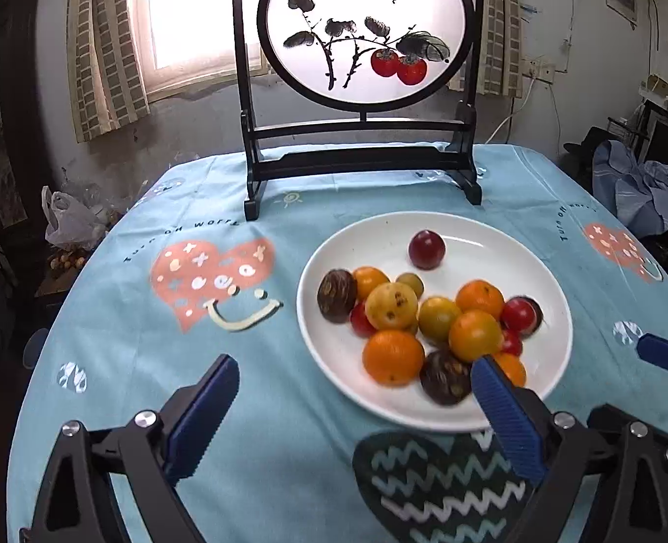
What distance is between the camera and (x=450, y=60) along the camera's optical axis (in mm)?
323

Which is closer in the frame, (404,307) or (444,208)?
(404,307)

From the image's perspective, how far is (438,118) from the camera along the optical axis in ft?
3.161

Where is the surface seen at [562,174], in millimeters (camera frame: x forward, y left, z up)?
(493, -490, 212)

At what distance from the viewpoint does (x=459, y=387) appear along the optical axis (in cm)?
18.6

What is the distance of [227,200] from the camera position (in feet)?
1.516

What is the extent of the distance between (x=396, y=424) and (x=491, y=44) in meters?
1.026

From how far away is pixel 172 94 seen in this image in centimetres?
84.3

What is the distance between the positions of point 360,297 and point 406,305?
6.0 cm

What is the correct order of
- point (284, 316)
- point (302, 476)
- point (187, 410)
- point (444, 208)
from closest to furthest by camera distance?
point (187, 410), point (302, 476), point (284, 316), point (444, 208)

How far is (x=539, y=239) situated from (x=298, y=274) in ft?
1.044

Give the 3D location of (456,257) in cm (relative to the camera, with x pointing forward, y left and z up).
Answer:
(32.3, -13.8, 1.6)

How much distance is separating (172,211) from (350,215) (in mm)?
290

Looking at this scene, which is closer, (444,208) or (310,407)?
(310,407)

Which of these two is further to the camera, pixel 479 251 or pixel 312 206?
pixel 312 206

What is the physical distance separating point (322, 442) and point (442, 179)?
450 mm

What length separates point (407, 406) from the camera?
0.654 ft

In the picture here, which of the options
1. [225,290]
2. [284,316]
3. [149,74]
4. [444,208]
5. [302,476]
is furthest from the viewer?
[149,74]

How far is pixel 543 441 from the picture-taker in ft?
0.183

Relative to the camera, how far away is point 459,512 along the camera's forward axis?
0.471 ft

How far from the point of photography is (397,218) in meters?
0.347

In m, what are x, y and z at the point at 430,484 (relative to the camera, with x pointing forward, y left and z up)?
(0.164, -0.064, -0.148)

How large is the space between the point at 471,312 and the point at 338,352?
108mm
